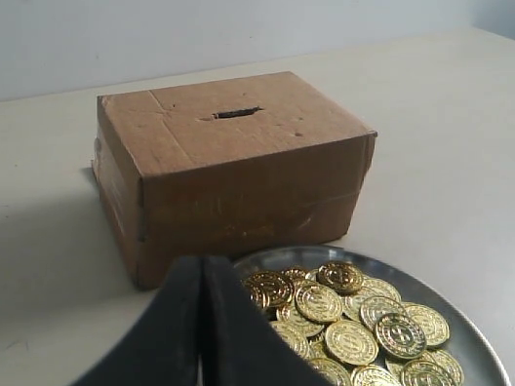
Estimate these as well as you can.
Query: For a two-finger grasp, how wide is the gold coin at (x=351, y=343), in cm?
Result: 3.4 cm
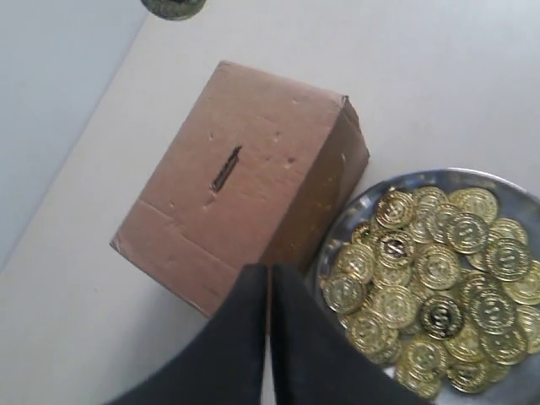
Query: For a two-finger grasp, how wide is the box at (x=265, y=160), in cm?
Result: 15.8 cm
